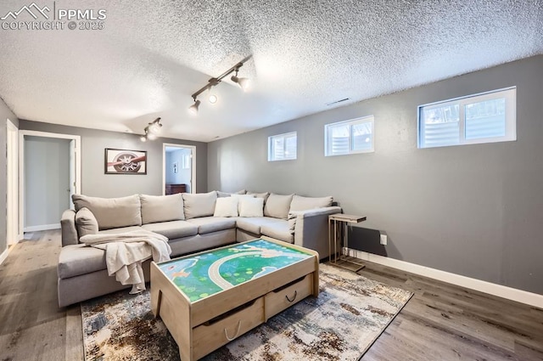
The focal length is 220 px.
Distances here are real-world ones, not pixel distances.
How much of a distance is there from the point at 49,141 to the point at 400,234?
7272mm

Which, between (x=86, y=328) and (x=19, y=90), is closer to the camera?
(x=86, y=328)

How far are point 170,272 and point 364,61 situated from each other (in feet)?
8.44

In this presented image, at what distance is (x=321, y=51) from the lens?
6.44 feet

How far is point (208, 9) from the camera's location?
57.6 inches

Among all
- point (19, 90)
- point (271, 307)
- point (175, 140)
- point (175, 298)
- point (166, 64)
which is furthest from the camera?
point (175, 140)

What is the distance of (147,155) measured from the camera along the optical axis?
5.61 m

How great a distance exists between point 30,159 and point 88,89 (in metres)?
3.73

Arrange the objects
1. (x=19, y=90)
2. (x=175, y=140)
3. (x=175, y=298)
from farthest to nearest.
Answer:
(x=175, y=140) → (x=19, y=90) → (x=175, y=298)

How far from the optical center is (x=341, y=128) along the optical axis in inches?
141

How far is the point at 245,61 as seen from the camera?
6.92ft

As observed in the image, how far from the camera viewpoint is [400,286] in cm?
235

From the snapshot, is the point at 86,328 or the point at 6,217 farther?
the point at 6,217

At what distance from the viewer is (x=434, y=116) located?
8.73 ft

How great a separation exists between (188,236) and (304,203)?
1.81m

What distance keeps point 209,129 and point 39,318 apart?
3954mm

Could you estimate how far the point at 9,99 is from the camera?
307 cm

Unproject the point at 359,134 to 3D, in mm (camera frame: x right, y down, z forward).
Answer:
(1336, -697, 3334)

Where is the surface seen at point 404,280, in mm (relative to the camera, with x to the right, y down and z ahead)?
(1507, 1136, 2486)

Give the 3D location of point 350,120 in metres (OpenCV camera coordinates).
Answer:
(1.22, -0.93, 3.37)

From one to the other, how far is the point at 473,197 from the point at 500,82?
1.18 meters

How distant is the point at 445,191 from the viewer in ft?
8.23

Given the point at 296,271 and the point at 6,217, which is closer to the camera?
the point at 296,271
